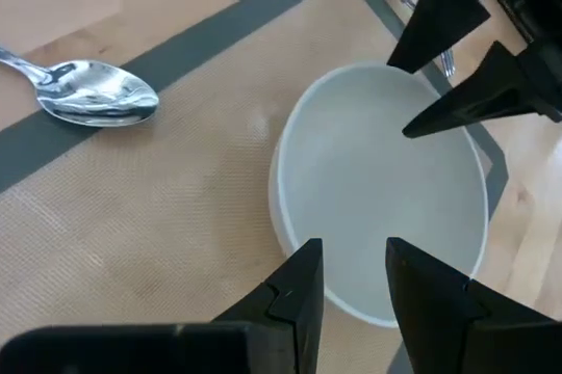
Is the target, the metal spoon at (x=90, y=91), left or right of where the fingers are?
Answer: Left
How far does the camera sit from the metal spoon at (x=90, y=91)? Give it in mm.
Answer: 180 millimeters
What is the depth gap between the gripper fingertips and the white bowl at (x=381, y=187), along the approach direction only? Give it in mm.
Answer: 135 millimeters
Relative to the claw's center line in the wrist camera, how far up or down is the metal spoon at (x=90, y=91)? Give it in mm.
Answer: Up by 44 millimeters
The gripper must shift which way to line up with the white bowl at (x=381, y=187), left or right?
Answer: Right
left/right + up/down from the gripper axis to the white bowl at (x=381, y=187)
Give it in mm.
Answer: Right by 33 millimeters; down by 26 millimeters
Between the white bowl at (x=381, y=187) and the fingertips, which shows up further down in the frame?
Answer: The fingertips
